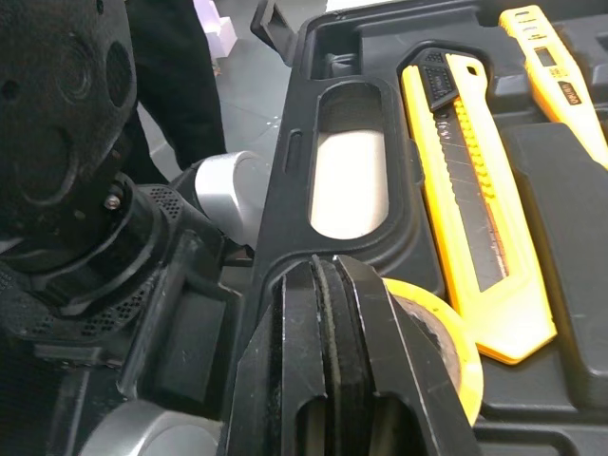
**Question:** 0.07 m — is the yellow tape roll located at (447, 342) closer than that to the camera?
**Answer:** No.

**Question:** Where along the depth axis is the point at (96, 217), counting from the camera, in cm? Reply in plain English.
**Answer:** The range from the camera to the point at (96, 217) is 17.5 cm.

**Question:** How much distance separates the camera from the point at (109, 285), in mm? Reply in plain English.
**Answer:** Looking through the camera, the point at (109, 285) is about 195 mm away.

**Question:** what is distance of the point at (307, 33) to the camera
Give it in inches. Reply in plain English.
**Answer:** The point at (307, 33) appears at a camera distance of 7.7 in.

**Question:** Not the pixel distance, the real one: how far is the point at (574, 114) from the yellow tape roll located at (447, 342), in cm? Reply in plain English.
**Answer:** The Euclidean distance from the point at (574, 114) to the yellow tape roll located at (447, 342) measures 10.3 cm.

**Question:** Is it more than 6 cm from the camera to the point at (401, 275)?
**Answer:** Yes.

